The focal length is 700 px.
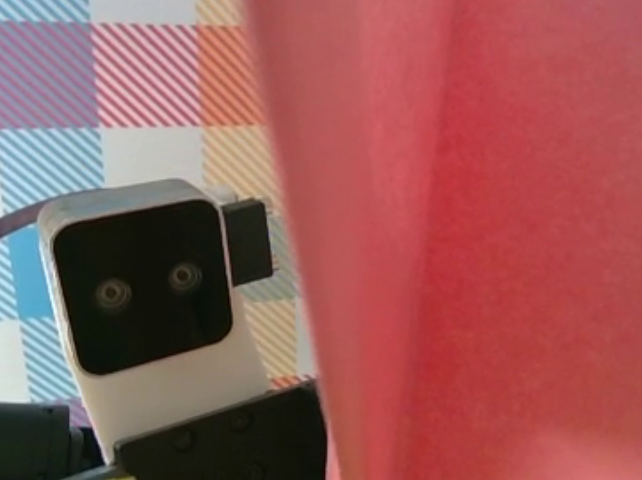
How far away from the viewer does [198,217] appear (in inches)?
6.99

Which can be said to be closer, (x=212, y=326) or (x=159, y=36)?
(x=212, y=326)

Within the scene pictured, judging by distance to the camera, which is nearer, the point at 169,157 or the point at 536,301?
the point at 536,301

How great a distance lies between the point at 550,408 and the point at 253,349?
0.267 feet

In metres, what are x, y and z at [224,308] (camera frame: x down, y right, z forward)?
(0.018, -0.025, 0.187)

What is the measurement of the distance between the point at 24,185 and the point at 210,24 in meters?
0.212

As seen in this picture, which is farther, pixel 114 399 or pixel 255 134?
pixel 255 134

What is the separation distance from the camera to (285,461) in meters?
0.187

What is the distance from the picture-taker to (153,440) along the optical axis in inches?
6.96

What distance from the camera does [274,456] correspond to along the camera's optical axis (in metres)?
0.187

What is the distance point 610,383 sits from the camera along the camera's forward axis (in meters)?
0.157

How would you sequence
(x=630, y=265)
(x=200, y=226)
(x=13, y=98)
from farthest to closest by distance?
(x=13, y=98), (x=200, y=226), (x=630, y=265)

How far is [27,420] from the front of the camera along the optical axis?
0.790 feet

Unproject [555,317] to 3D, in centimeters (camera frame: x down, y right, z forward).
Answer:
(1.8, 5.4, 15.7)

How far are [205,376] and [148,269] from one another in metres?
0.035

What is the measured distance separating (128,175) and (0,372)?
21.4cm

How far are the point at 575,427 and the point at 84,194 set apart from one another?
5.27 inches

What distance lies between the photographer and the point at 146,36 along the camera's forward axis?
1.993 ft

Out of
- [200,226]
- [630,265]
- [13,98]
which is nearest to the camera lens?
[630,265]

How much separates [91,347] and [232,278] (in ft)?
0.129

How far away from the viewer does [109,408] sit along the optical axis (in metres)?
0.181

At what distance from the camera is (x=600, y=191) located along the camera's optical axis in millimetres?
155

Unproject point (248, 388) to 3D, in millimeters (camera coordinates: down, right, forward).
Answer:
(42, -20, 195)
